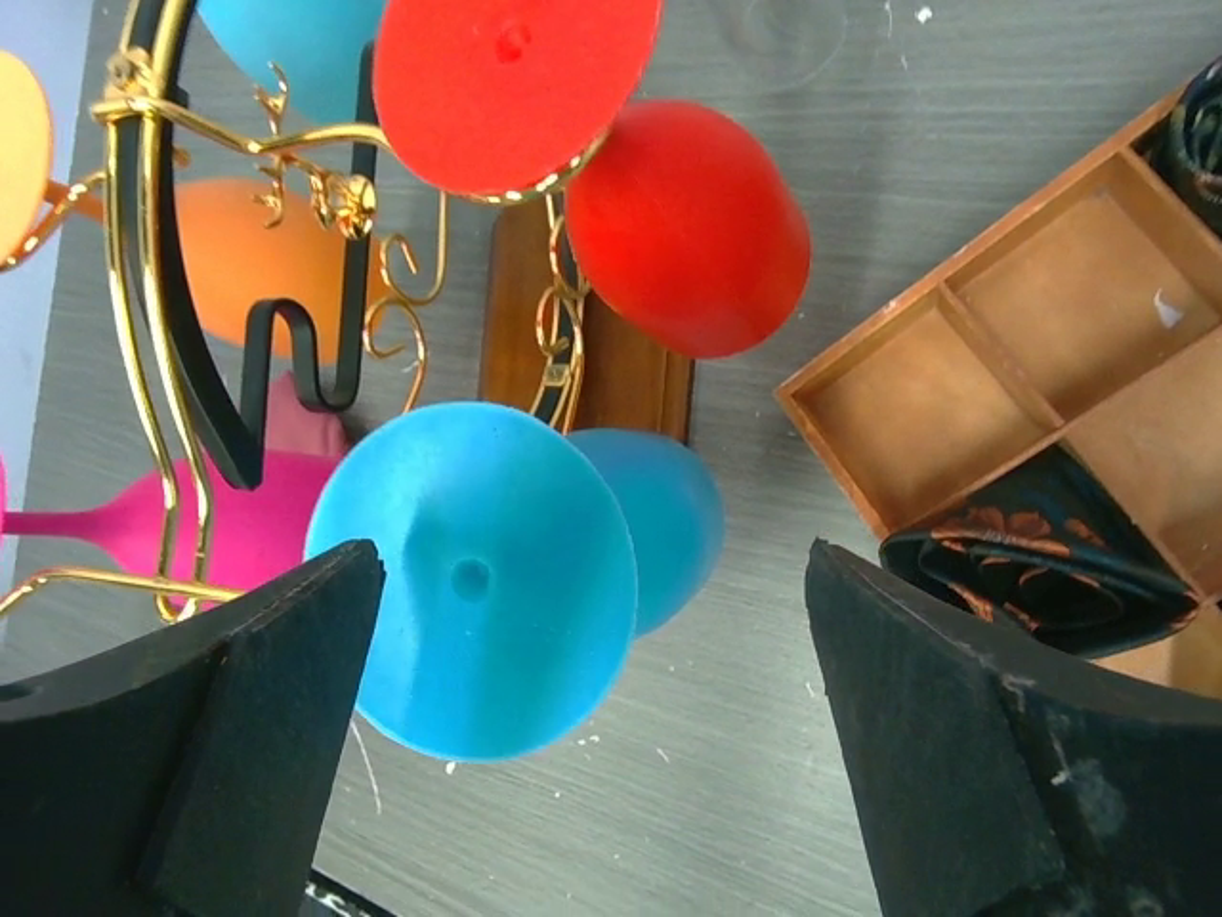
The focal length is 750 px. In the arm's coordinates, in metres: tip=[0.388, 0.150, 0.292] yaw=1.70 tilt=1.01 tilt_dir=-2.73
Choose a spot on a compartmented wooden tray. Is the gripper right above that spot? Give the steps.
Compartmented wooden tray: at (1072, 329)
Spot straight below the gripper: (591, 556)
Gap right in the picture ≈ 0.127 m
Gap up in the picture ≈ 0.098 m
Picture right, in the arm's axes = (cos(yaw), sin(yaw)) = (cos(1.70), sin(1.70)) = (-0.129, 0.992)
Picture up, in the arm's axes = (-sin(yaw), cos(yaw)) = (-0.992, -0.129)
Move = gap right * picture right + gap up * picture up = 0.127 * (-0.129, 0.992) + 0.098 * (-0.992, -0.129) = (-0.114, 0.113) m
Goal = tip + move = (0.388, 0.150) + (-0.114, 0.113) = (0.274, 0.263) m
Length of the move = sqrt((-0.114)^2 + 0.113^2) = 0.161 m
Lined up (within 0.02 m)? 0.161 >= 0.02, so no
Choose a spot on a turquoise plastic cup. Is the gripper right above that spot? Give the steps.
Turquoise plastic cup: at (493, 524)
Spot straight below the gripper: (591, 556)
Gap right in the picture ≈ -0.018 m
Gap up in the picture ≈ 0.006 m
Picture right, in the arm's axes = (cos(yaw), sin(yaw)) = (cos(1.70), sin(1.70)) = (-0.129, 0.992)
Picture up, in the arm's axes = (-sin(yaw), cos(yaw)) = (-0.992, -0.129)
Move = gap right * picture right + gap up * picture up = -0.018 * (-0.129, 0.992) + 0.006 * (-0.992, -0.129) = (-0.004, -0.019) m
Goal = tip + move = (0.388, 0.150) + (-0.004, -0.019) = (0.384, 0.131) m
Length of the move = sqrt((-0.004)^2 + (-0.019)^2) = 0.019 m
Lined up (within 0.02 m)? 0.019 < 0.02, so yes
